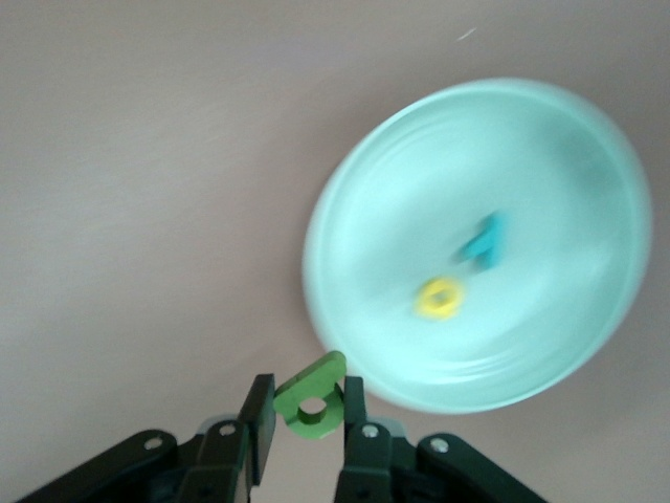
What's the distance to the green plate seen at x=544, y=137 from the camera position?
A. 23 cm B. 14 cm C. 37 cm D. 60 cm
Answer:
A. 23 cm
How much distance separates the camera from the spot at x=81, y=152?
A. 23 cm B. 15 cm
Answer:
A. 23 cm
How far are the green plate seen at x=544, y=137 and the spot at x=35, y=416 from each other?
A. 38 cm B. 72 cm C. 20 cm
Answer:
A. 38 cm
